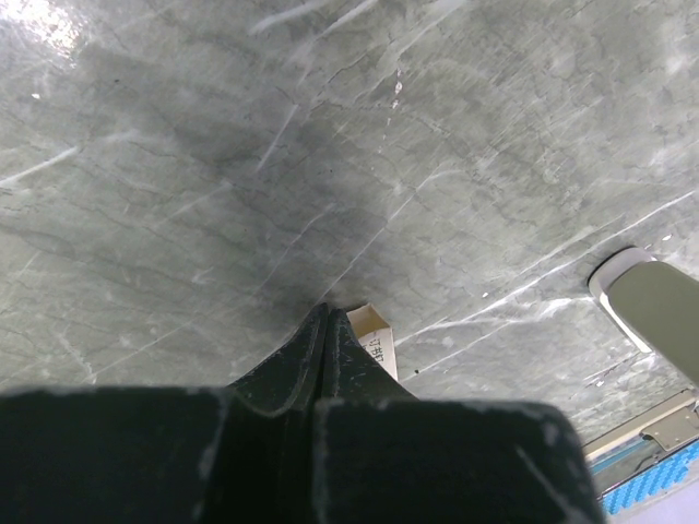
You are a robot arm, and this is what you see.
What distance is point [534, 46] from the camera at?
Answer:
0.116 meters, roughly.
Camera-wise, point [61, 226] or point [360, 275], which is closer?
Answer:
Closer: point [61, 226]
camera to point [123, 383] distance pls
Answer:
It's roughly 0.150 meters from the lens.
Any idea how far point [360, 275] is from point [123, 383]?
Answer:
I get 0.092 meters.
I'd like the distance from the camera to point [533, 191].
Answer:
Looks like 0.151 meters.
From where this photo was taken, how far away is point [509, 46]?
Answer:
Roughly 0.114 meters.
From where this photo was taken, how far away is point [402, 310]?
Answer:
Roughly 0.171 meters.
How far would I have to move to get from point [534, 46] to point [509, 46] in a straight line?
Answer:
Roughly 0.008 meters in a straight line.
